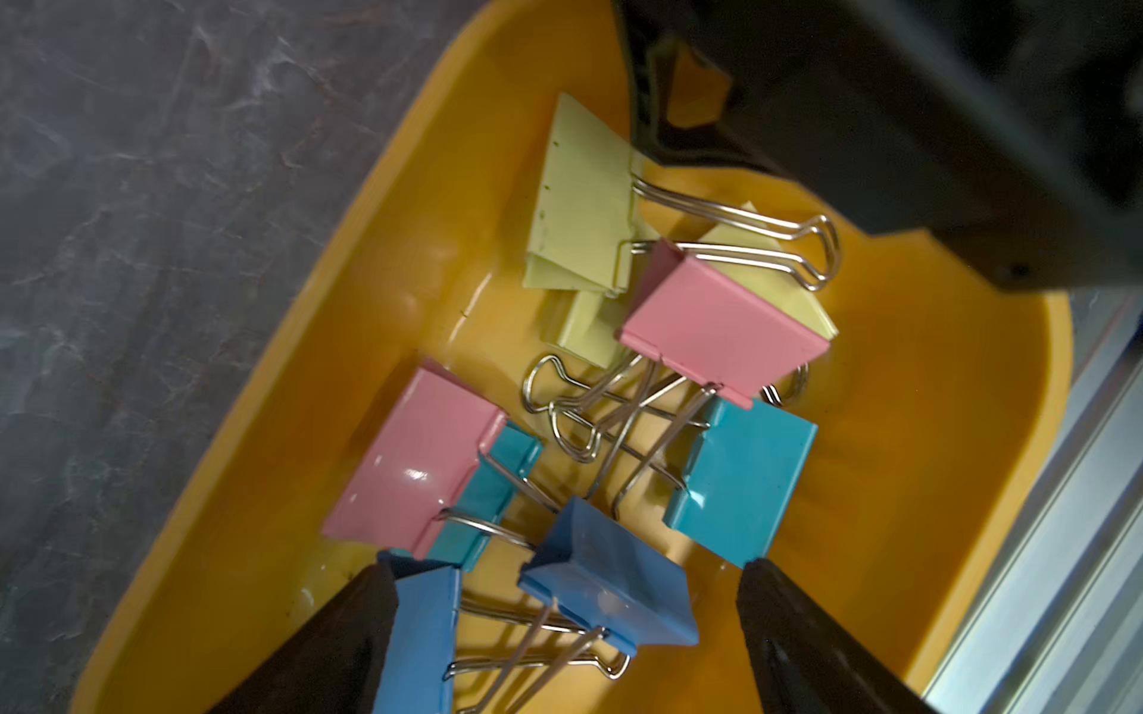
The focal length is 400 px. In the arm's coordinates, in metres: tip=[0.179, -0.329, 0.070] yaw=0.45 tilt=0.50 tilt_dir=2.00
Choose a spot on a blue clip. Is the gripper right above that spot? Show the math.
Blue clip: pixel (748, 454)
Where the gripper would land: (567, 533)
Offset right in the picture ≈ 0.061 m
Offset up in the picture ≈ 0.020 m
Picture right, in the arm's axes = (cos(yaw), sin(yaw)) = (cos(0.45), sin(0.45)) = (0.900, 0.435)
Picture up, in the arm's axes = (-sin(yaw), cos(yaw)) = (-0.435, 0.900)
Move = offset right · picture right + offset up · picture up = 0.061 · (0.900, 0.435) + 0.020 · (-0.435, 0.900) = (0.046, 0.045) m
Goal = tip + move = (0.179, -0.329) + (0.046, 0.045) = (0.225, -0.284) m
Distance to move = √(0.046² + 0.045²) = 0.064 m
Lined up (within 0.02 m)? 0.064 ≥ 0.02, so no
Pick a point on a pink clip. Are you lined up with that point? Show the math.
Pink clip: pixel (700, 325)
Where the gripper would land: (567, 533)
Offset right in the picture ≈ 0.039 m
Offset up in the picture ≈ 0.059 m
Picture right, in the arm's axes = (cos(yaw), sin(yaw)) = (cos(0.45), sin(0.45)) = (0.900, 0.435)
Picture up, in the arm's axes = (-sin(yaw), cos(yaw)) = (-0.435, 0.900)
Move = offset right · picture right + offset up · picture up = 0.039 · (0.900, 0.435) + 0.059 · (-0.435, 0.900) = (0.009, 0.070) m
Goal = tip + move = (0.179, -0.329) + (0.009, 0.070) = (0.188, -0.259) m
Distance to move = √(0.009² + 0.070²) = 0.071 m
Lined up (within 0.02 m)? 0.071 ≥ 0.02, so no
